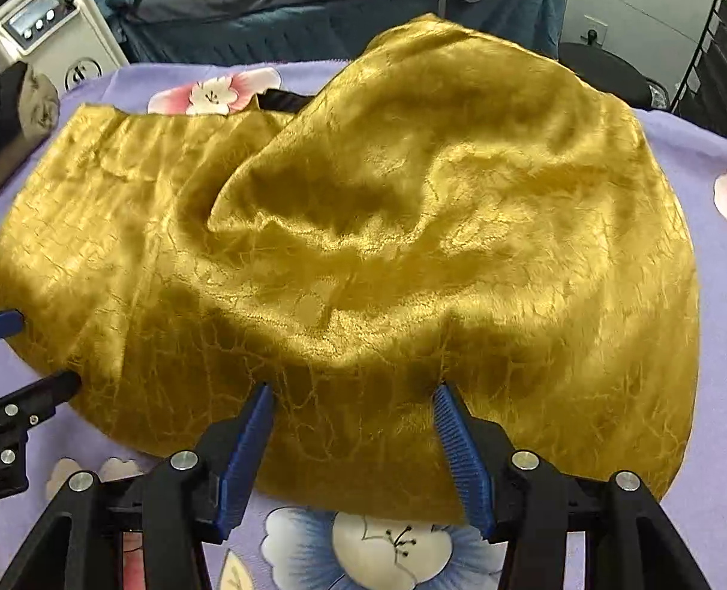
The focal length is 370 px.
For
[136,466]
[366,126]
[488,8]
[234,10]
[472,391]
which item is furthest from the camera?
[234,10]

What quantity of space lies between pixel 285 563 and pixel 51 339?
19.2 centimetres

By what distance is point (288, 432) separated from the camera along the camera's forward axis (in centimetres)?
12.4

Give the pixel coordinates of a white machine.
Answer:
(24, 6)

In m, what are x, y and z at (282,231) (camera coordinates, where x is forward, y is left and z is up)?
(0.141, 0.032, 0.025)

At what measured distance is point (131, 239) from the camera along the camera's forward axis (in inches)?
7.40

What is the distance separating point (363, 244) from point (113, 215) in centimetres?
17.8

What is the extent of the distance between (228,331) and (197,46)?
1.379 meters

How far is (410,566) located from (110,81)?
761 millimetres

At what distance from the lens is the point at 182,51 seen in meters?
1.064

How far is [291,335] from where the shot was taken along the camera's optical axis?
117 millimetres

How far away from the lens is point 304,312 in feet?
0.400

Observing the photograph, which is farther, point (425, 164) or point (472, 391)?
point (425, 164)

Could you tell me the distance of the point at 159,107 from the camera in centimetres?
36.2

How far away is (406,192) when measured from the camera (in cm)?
14.3

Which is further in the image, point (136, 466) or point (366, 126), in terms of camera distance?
point (136, 466)

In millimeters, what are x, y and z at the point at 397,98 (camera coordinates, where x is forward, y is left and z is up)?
(139, -15, 83)

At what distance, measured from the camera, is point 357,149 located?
0.140 meters
